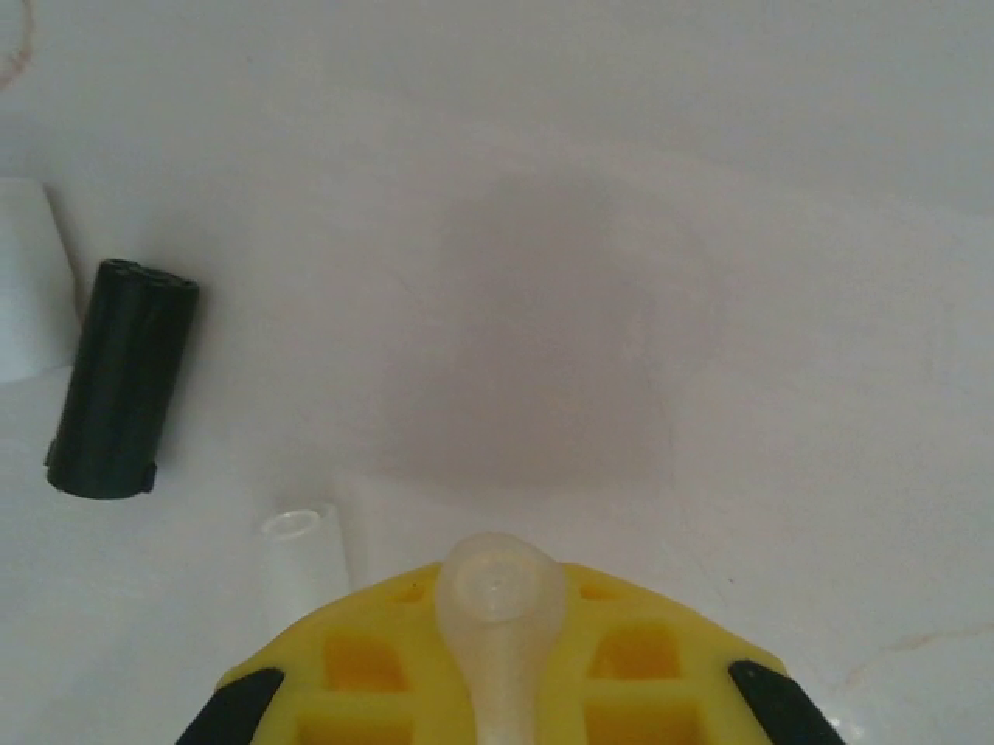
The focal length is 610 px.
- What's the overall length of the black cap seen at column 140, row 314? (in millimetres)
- Roughly 38 mm at its longest.
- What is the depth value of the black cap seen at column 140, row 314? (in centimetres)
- It's 9.5 cm away.
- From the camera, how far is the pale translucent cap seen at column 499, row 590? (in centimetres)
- Approximately 8.1 cm.
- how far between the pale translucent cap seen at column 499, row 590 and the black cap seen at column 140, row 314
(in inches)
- I get 2.7 in.
